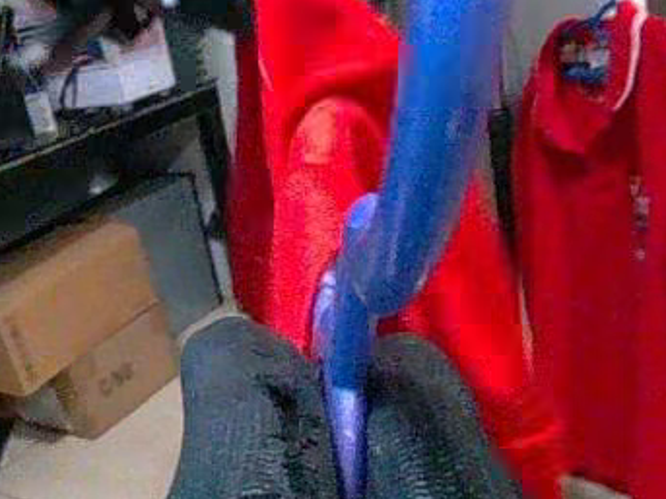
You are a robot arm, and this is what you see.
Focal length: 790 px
- line length the spot at (567, 175) to the spot at (476, 428) (centimeters): 98.0
- line length the spot at (665, 375) to the spot at (379, 391) (centimeters): 90.2
- line length the spot at (554, 249) to the spot at (641, 214) (centimeters): 15.6
- the spot at (554, 249) camera distance (centimeters): 104.9
- sensor-to-spot at (641, 214) distance (centimeters): 91.0
- nearer the camera, the spot at (651, 158) or the spot at (476, 428): spot at (476, 428)
- the spot at (379, 391) range from camera (centimeters): 7.5
